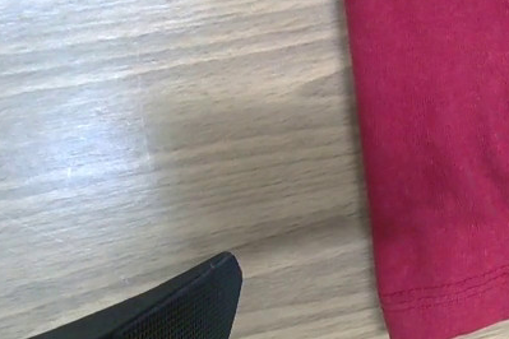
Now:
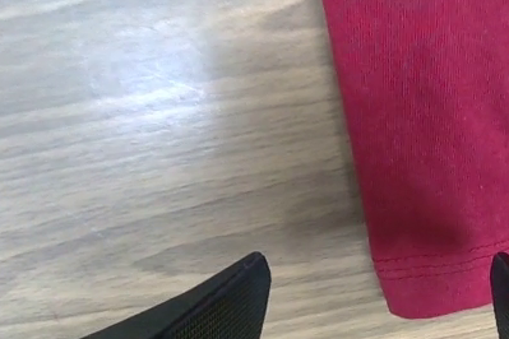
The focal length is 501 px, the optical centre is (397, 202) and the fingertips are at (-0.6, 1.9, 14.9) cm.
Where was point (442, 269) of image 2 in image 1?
[440, 299]
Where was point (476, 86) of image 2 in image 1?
[470, 141]
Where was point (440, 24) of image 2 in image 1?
[445, 93]
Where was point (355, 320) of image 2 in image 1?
out of view
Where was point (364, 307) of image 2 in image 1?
out of view
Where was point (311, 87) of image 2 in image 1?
[335, 143]
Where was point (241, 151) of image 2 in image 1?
[269, 199]
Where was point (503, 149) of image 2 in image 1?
[490, 193]
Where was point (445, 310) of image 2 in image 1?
[443, 337]
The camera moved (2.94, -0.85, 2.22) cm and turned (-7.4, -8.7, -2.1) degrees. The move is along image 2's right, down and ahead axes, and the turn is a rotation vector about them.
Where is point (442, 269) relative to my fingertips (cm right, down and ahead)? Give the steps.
Same point in image 1: (440, 299)
Lens distortion: small
Without the rotation = (440, 299) rotated by (7.4, 8.7, 2.1) degrees = (514, 237)
Shift in x = 514 - 442 = 72 px
Pixels from centre = 514 - 397 = 117 px
Depth = (focal length * move right - pixels from centre * move ahead) / shift = (501 * 2.94 - 117 * 2.22) / 72 = (1472.94 - 259.74) / 72 = 1213.2 / 72 = 16.9 cm
Right of the camera = (x - centre x) * depth / focal length = (442 - 397) * 16.9 / 501 = 1.5 cm
Down from the camera = (y - centre y) * depth / focal length = (269 - 202) * 16.9 / 501 = 2.3 cm
From the fingertips = (right, down, depth) - fingertips = (1.5, 2.3, 16.9) - (-0.6, 1.9, 14.9) = (2.1, 0.4, 2.0) cm
Would the fingertips close on that exact spot? maybe
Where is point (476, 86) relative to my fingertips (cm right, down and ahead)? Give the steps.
Same point in image 1: (470, 141)
Lens distortion: small
Without the rotation = (470, 141) rotated by (7.4, 8.7, 2.1) degrees = (557, 75)
Shift in x = 557 - 476 = 81 px
Pixels from centre = 557 - 397 = 160 px
Depth = (focal length * move right - pixels from centre * move ahead) / shift = (501 * 2.94 - 160 * 2.22) / 81 = (1472.94 - 355.2) / 81 = 1117.74 / 81 = 13.8 cm
Right of the camera = (x - centre x) * depth / focal length = (476 - 397) * 13.8 / 501 = 2.2 cm
Down from the camera = (y - centre y) * depth / focal length = (86 - 202) * 13.8 / 501 = -3.2 cm
From the fingertips = (right, down, depth) - fingertips = (2.2, -3.2, 13.8) - (-0.6, 1.9, 14.9) = (2.8, -5.1, -1.1) cm
Would the fingertips close on that exact spot? no
